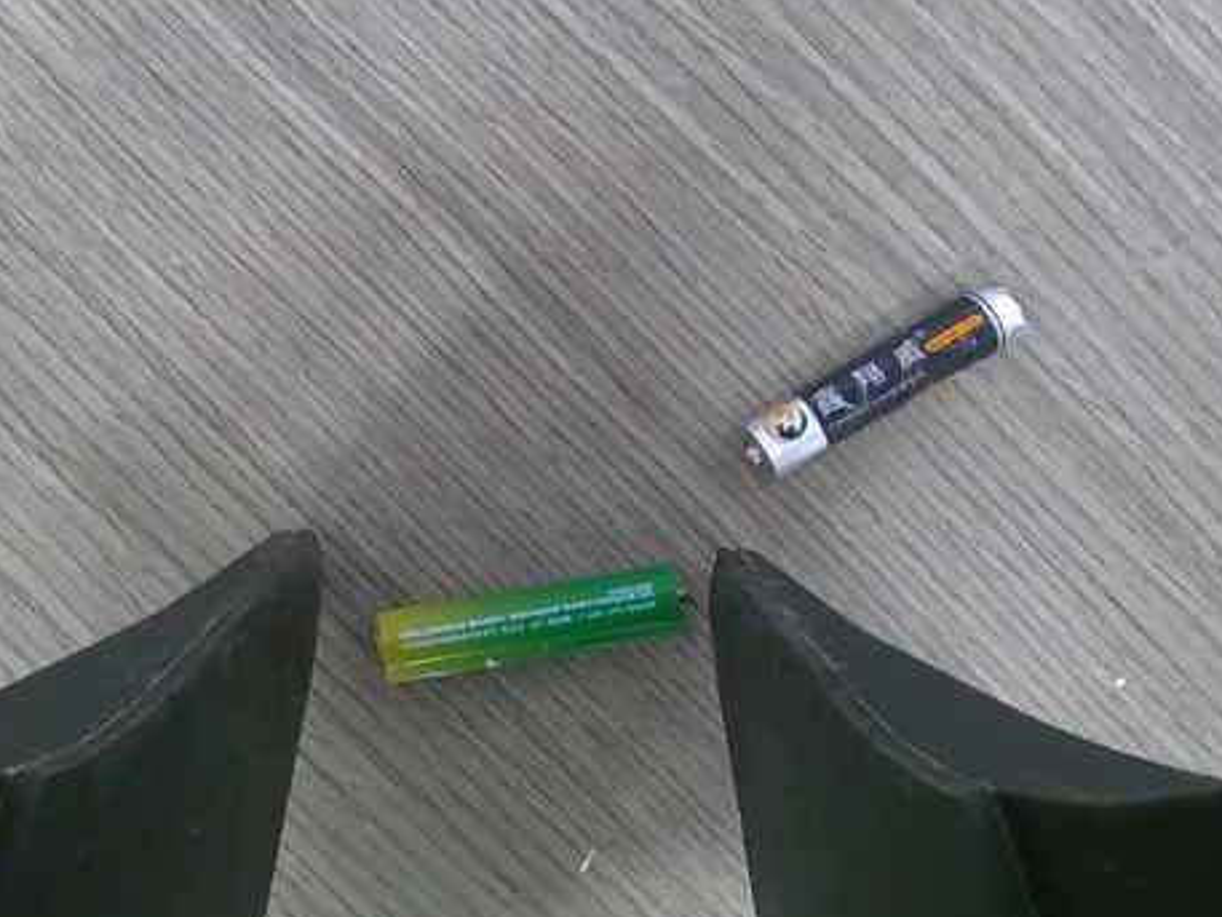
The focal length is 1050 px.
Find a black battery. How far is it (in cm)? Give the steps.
Pixel: (878, 378)
Opposite edges: (750, 457), (1016, 302)
Apparent size = √((1016 − 750)² + (457 − 302)²) = 308 px
Actual size ≈ 4.3 cm
Depth = focal length × actual size / apparent size = 1050 × 4.3 / 308 = 14.7 cm
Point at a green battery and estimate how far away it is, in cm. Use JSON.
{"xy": [528, 624], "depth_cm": 14.5}
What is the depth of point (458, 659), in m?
0.145
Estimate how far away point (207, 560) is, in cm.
15.1
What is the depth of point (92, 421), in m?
0.150
